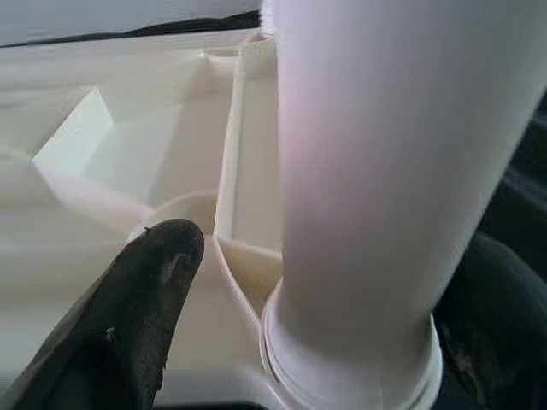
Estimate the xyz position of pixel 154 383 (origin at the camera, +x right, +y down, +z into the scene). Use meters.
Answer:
(-0.023, 0.035, 0.065)

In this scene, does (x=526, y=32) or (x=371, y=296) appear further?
(x=371, y=296)

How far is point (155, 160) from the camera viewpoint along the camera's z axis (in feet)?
0.727

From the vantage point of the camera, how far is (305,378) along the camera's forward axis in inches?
3.05

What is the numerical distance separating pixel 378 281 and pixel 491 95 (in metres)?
0.034

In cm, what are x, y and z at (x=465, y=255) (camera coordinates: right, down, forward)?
(3.9, 1.1, 6.9)

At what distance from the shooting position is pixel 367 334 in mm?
68

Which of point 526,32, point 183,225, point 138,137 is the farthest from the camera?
point 138,137

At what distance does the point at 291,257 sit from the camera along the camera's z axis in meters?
0.065

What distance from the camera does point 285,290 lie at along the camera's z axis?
74 mm

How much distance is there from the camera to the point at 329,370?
0.074m

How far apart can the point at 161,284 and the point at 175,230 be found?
0.019m

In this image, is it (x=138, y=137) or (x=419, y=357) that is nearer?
(x=419, y=357)

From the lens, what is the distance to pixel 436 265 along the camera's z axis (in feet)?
0.198

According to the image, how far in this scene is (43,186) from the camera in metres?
0.197

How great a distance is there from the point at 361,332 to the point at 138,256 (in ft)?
0.158

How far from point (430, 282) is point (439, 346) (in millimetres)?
23

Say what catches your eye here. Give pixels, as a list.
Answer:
- leg [385,171]
